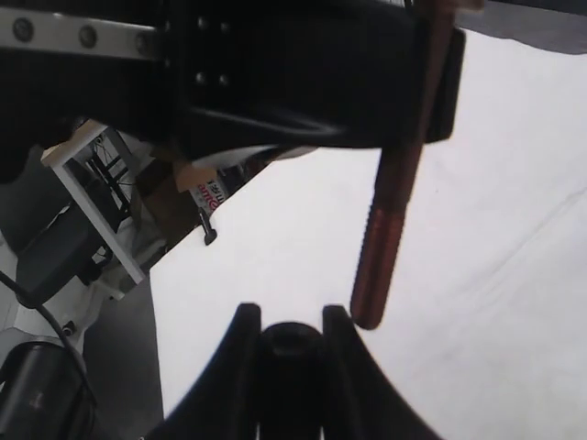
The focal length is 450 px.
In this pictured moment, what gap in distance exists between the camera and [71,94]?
109 mm

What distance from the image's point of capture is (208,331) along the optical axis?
0.47 metres

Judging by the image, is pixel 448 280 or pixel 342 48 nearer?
pixel 342 48

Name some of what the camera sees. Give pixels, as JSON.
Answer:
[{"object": "black sleeve", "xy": [292, 350]}]

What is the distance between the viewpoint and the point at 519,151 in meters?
0.42

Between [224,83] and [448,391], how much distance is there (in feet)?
0.93

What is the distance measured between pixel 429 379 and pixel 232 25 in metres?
0.30

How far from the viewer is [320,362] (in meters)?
0.09

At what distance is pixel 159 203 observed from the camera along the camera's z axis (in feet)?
3.48

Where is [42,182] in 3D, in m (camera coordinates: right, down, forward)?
(-0.620, -0.040, 1.099)

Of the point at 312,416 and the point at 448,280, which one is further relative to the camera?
the point at 448,280

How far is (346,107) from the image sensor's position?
9.1cm

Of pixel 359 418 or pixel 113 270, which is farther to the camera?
pixel 113 270

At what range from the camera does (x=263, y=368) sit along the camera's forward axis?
9.2cm

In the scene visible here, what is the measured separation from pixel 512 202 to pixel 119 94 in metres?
0.36

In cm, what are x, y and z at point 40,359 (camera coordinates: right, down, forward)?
(-16.4, 10.1, 28.8)

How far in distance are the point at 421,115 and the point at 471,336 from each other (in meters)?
0.28

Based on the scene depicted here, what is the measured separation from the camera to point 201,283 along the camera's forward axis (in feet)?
1.70
